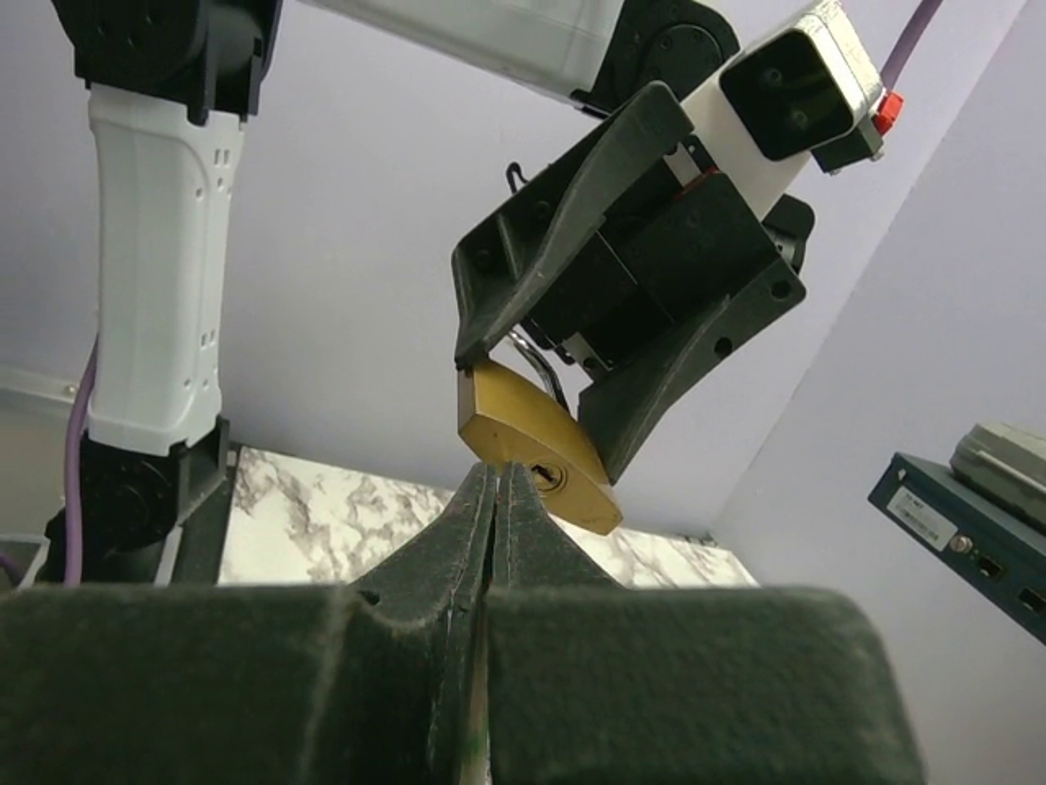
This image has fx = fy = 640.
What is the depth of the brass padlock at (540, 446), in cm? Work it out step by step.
Actual size ≈ 6.1 cm
Edges: (458, 382), (619, 508)
Size in pixels = sqrt((619 - 458)^2 + (508 - 382)^2) = 204 px
Distance from the camera = focal length * actual size / size in pixels = 640 * 6.1 / 204 = 19.1 cm
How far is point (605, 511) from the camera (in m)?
0.188
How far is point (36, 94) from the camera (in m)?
0.531
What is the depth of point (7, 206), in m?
0.562
